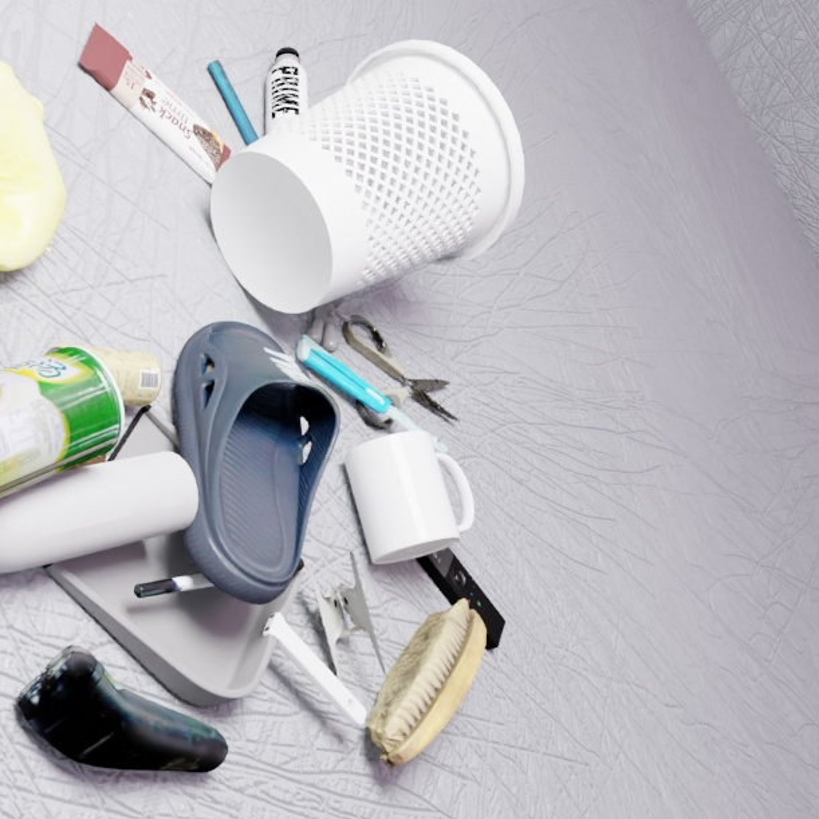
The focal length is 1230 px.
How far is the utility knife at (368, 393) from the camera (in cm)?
106.5
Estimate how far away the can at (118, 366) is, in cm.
82.0
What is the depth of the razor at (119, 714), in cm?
73.2
